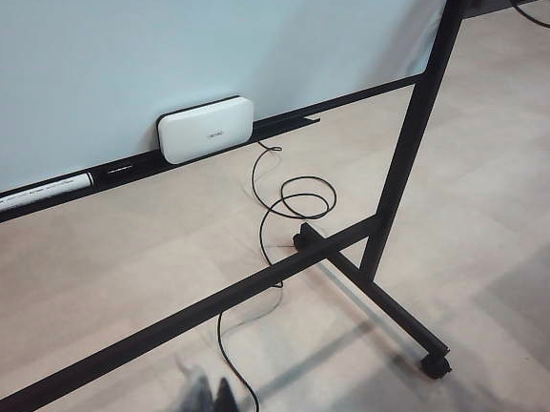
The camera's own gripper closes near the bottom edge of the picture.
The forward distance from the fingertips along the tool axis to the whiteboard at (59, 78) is 38.3 centimeters.
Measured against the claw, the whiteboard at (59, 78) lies left.
